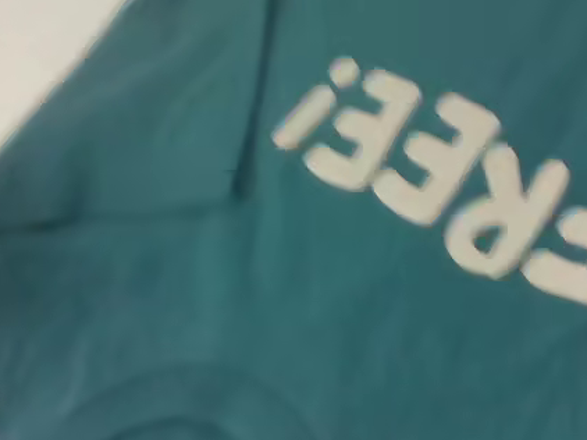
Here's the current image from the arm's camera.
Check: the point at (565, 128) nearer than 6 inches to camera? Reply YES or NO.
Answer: NO
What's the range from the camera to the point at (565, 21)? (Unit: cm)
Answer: 33.1 centimetres
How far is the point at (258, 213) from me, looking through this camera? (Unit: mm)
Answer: 379 millimetres
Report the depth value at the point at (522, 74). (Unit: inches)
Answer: 13.1 inches
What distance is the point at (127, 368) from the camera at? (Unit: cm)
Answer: 38.5 centimetres
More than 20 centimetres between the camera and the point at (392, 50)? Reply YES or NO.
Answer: YES
